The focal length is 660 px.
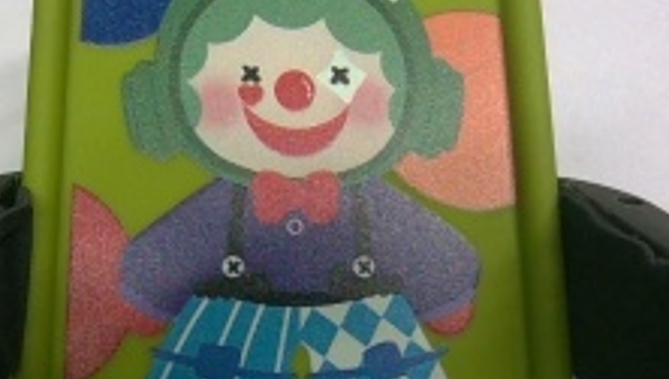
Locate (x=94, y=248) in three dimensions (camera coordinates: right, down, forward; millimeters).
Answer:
(-30, 7, 79)

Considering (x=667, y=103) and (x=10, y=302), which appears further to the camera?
(x=667, y=103)

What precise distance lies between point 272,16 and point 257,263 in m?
0.033

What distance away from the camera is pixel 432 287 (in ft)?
0.279

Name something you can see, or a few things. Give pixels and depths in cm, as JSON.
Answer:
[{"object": "green phone", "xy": [293, 194], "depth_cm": 8.4}]

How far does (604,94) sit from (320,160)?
136 mm

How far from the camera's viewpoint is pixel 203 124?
0.275 ft

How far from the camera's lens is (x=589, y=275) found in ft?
0.275

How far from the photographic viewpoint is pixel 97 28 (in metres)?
0.084

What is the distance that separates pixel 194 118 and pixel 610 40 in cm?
16.3

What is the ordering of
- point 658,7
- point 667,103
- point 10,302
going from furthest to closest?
point 658,7 → point 667,103 → point 10,302

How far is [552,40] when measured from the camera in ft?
0.684

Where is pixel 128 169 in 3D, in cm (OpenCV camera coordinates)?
(-2.7, -0.3, 8.1)

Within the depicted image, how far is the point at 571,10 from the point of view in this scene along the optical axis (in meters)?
0.216

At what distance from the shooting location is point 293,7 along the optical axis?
8.9 cm

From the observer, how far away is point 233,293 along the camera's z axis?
81 mm

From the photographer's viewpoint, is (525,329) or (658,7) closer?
(525,329)

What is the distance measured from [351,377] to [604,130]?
134mm
